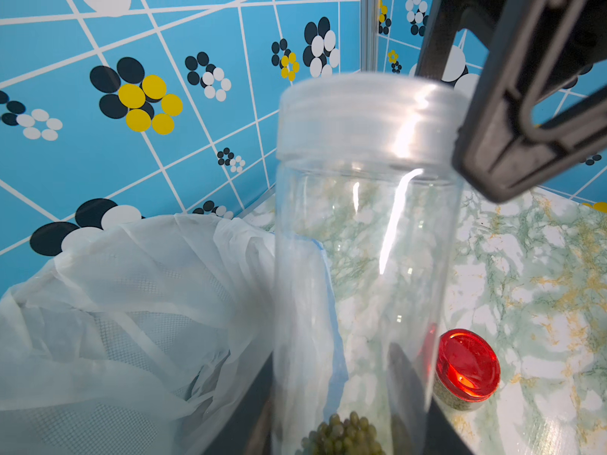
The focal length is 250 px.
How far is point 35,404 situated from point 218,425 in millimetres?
205

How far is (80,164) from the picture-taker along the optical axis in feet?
1.34

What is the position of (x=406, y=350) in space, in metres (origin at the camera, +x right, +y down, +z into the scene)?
(0.023, 0.026, 0.056)

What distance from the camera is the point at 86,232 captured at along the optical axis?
1.502 ft

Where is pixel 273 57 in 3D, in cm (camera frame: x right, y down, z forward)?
(-6.0, -33.9, 53.2)

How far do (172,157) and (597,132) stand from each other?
54.9 centimetres

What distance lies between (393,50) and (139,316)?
30.69 inches

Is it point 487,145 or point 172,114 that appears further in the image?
point 172,114

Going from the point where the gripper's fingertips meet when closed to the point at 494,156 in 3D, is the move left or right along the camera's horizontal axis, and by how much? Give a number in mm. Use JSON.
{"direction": "right", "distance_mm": 27}

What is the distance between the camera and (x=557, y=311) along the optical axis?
15.13 inches

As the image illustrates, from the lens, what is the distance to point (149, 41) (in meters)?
0.39

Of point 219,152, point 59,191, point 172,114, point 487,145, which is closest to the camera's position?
point 487,145

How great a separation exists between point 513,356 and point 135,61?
0.70 m

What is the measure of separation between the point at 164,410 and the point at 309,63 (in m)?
0.66

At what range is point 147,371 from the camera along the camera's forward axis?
32.7 centimetres

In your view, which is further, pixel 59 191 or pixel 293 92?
pixel 59 191

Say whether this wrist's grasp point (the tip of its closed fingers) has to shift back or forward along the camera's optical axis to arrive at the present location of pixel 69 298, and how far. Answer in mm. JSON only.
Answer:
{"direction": "forward", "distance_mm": 153}

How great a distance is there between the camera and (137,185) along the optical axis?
47.7 cm

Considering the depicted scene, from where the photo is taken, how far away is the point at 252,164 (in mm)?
628

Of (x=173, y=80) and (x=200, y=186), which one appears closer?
(x=173, y=80)

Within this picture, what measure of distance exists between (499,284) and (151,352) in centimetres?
54.0

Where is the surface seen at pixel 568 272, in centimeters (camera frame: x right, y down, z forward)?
(48.5, 7.8, 41.4)

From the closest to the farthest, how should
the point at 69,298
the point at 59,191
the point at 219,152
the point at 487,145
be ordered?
the point at 487,145, the point at 69,298, the point at 59,191, the point at 219,152

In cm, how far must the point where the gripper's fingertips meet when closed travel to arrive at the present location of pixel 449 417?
36.5

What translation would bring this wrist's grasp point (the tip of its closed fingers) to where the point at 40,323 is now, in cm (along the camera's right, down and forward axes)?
(-21.8, 2.5, 13.6)

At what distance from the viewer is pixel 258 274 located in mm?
241

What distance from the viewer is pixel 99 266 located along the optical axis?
0.851 ft
